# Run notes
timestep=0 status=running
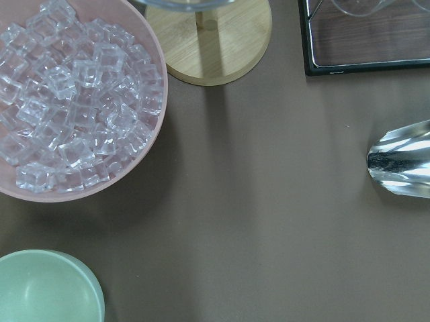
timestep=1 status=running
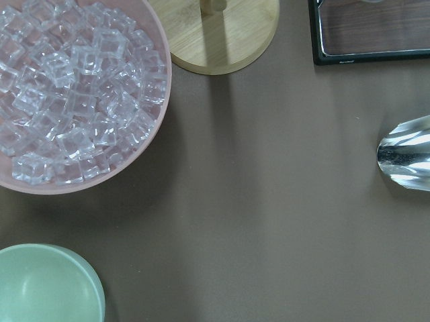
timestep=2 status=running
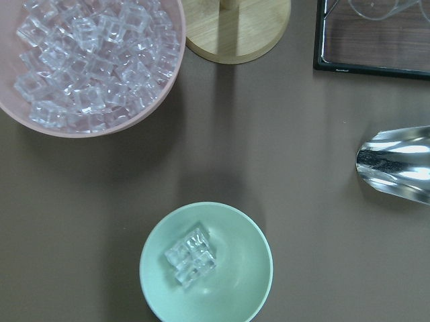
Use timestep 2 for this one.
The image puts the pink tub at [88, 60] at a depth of 13 inches.
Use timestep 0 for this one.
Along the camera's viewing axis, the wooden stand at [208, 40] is 14 inches out.
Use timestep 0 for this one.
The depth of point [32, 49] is 12 inches.
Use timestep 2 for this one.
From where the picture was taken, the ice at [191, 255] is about 13 inches away.
